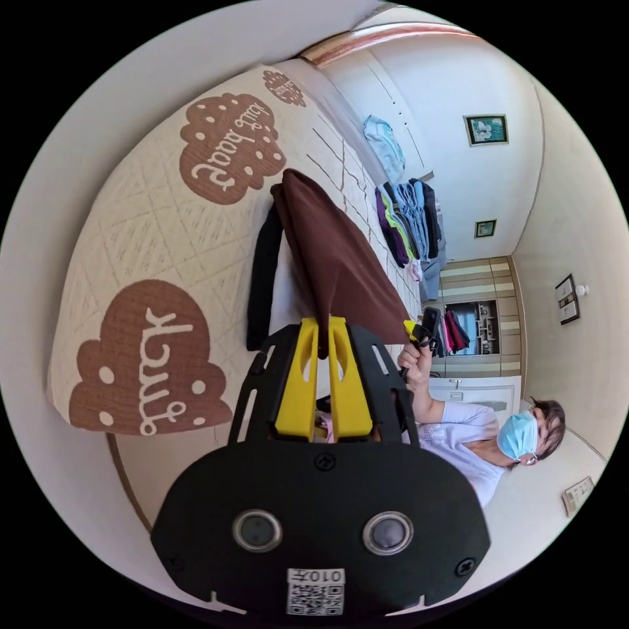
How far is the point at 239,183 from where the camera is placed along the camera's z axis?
0.704 feet

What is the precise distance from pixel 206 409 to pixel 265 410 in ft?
0.58

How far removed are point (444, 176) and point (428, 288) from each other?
295.5 cm

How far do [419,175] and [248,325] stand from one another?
3.21 metres

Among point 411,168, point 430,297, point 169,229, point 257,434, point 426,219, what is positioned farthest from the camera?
point 430,297

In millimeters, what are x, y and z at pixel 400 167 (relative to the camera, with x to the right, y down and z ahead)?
(1050, -1907, 1666)

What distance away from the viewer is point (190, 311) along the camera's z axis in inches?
6.61

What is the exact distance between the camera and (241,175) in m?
0.22

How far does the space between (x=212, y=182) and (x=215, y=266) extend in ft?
0.40

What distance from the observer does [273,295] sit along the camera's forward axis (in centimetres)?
23.7

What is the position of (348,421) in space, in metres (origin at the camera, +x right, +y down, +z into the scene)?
(0.012, 0.039, 0.064)

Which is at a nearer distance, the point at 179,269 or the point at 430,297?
the point at 179,269

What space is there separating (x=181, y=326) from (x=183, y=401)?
8.4 cm

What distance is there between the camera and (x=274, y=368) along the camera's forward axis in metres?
0.09

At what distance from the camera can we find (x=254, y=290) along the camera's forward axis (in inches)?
9.16

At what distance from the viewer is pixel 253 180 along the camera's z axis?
23.4 centimetres

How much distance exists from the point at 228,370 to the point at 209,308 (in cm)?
7.8

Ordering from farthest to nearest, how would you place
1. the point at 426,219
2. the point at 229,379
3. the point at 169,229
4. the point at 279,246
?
the point at 426,219, the point at 279,246, the point at 229,379, the point at 169,229

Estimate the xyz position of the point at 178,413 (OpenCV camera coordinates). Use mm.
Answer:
(-154, 104, 154)

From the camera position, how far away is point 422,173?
1.92 m

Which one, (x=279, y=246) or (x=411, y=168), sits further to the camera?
(x=411, y=168)

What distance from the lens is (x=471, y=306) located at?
4.11m

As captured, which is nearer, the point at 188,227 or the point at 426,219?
the point at 188,227
